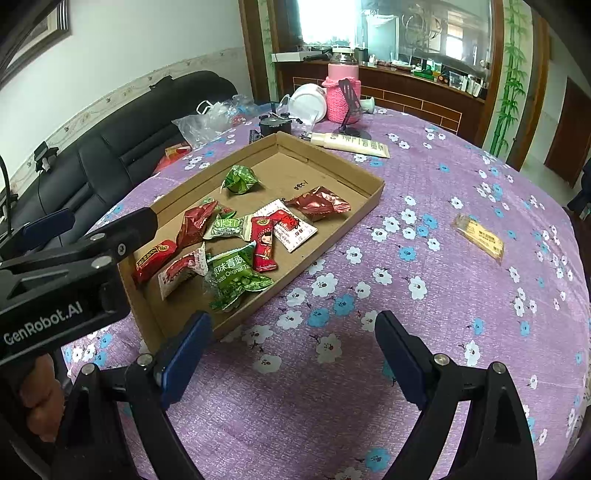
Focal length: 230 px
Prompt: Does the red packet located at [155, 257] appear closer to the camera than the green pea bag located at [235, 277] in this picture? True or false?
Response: False.

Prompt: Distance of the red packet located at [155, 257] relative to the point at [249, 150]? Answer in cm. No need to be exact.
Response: About 21 cm.

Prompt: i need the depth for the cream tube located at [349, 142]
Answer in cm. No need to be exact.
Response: About 36 cm.

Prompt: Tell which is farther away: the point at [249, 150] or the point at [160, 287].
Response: The point at [249, 150].

